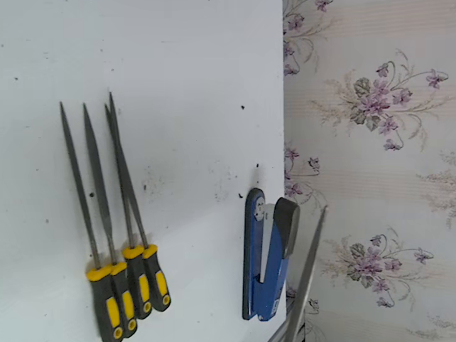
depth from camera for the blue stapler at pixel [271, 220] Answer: 0.523 metres.
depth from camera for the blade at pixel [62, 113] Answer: 0.285 metres.
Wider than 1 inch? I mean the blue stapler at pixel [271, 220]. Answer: Yes.
